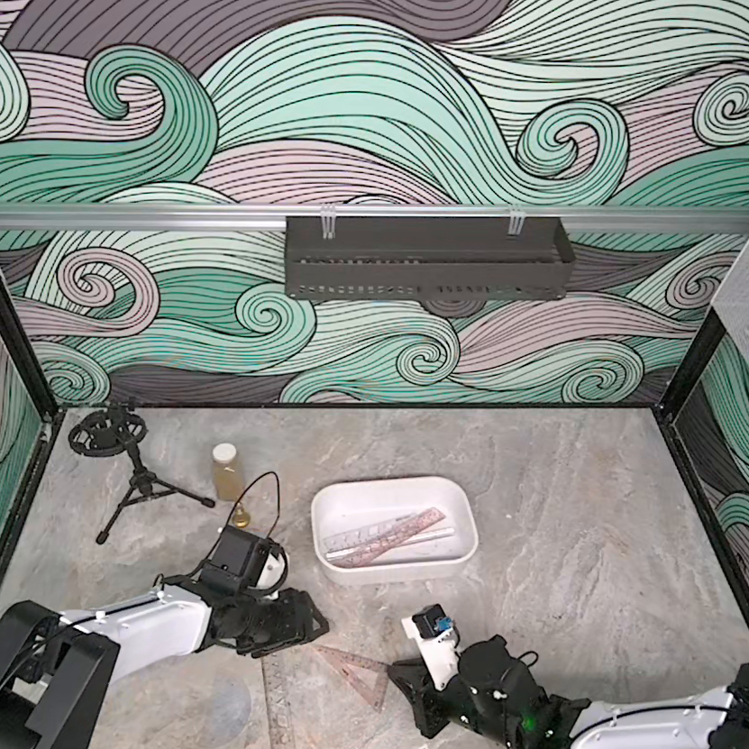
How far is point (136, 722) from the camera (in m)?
0.866
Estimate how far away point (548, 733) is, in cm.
67.0
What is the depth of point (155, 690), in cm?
89.0
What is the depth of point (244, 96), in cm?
86.4
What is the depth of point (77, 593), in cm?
99.1
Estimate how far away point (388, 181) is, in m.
0.950
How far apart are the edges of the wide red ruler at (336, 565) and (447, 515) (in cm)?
20.2
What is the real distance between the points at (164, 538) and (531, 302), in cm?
73.0
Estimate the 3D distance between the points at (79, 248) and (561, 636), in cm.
94.1
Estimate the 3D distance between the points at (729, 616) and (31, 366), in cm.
121.0
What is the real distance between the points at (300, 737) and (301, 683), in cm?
7.1
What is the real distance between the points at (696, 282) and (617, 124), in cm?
32.8
